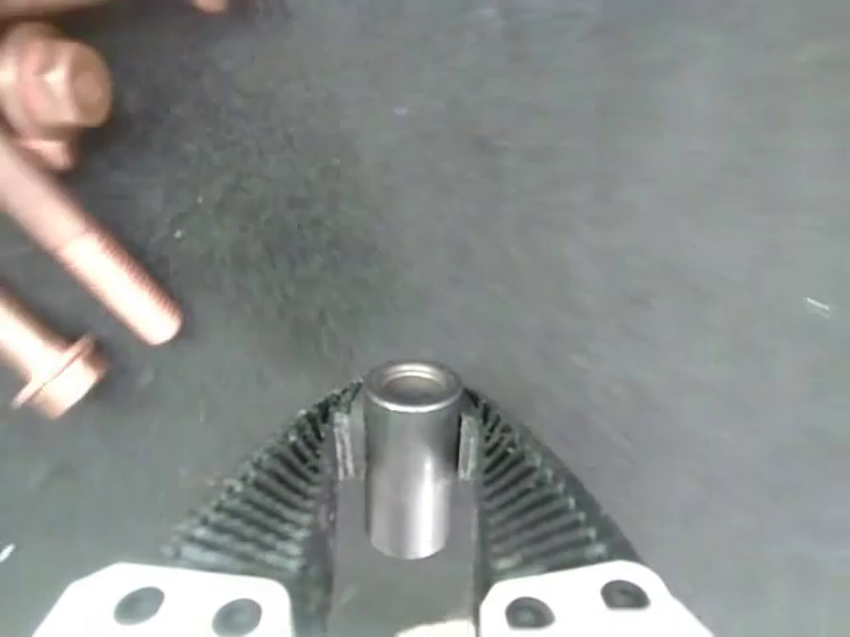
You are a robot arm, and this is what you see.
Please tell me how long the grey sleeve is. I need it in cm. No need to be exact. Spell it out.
Four centimetres.

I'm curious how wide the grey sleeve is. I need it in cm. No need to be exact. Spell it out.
Two centimetres.

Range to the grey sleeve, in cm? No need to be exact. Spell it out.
Twelve centimetres.

